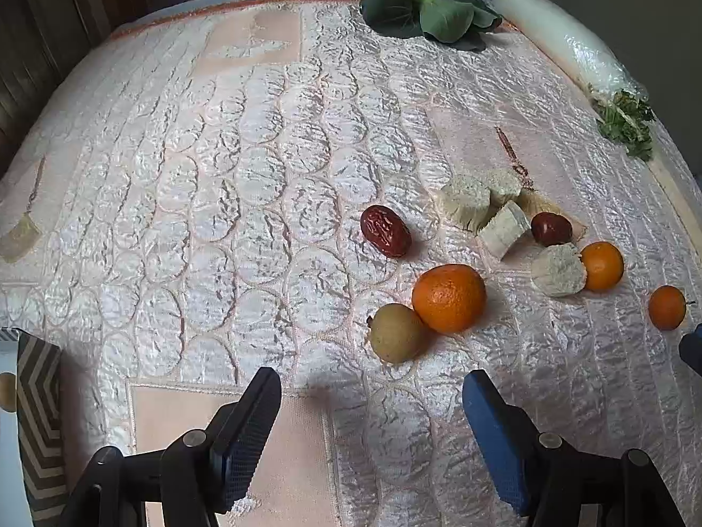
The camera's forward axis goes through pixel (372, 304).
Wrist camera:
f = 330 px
Q: how far is the wrinkled red date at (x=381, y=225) from the camera along each axis (x right, y down, z forward)? give three numbers in mm.
A: [6, -33, 151]
